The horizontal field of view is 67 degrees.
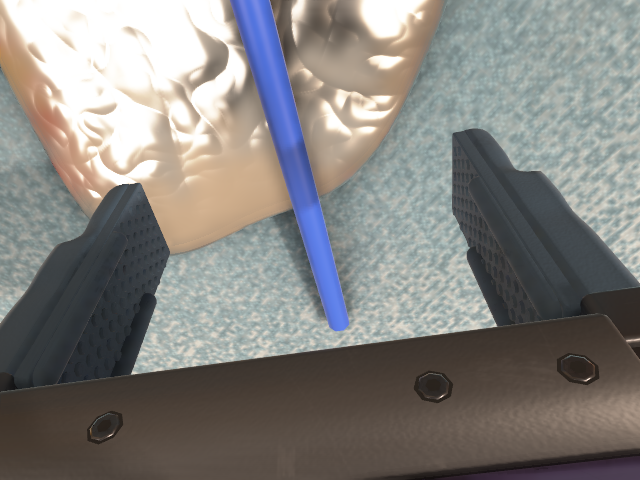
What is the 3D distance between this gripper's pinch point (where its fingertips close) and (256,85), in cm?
4.2

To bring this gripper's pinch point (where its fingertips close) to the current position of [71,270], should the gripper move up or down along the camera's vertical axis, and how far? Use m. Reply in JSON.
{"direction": "down", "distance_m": 0.021}

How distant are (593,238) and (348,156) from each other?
0.366 ft

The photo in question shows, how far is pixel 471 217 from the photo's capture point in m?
0.132

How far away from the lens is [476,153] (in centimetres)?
12.8

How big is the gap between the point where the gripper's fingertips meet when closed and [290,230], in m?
0.084

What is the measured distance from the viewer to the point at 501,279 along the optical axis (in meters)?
0.112

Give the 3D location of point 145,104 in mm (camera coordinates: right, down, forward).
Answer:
(-63, -49, 174)

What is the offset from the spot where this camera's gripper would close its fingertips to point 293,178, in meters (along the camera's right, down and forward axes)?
(-0.004, -0.010, 0.034)

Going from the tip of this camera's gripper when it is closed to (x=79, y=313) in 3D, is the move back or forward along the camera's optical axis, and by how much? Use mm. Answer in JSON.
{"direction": "back", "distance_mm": 51}

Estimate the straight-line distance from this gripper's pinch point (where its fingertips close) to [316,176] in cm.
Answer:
4.5

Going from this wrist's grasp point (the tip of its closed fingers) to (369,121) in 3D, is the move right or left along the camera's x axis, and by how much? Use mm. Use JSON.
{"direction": "right", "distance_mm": 25}

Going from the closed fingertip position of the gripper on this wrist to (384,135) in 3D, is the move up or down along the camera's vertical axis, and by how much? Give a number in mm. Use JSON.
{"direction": "up", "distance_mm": 27}

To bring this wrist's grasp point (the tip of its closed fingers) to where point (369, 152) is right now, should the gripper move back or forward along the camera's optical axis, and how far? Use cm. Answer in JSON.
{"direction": "forward", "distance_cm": 4.0}

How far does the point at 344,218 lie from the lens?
0.233 m

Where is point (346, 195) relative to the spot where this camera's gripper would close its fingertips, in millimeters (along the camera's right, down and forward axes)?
(18, -7, 72)

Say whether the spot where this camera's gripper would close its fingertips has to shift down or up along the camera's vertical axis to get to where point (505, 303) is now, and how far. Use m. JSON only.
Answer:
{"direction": "down", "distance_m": 0.029}

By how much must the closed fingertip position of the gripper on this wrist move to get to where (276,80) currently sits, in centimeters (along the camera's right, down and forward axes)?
(-0.8, -3.8, 0.5)

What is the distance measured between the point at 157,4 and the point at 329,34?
2.19 inches

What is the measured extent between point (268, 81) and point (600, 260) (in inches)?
4.43
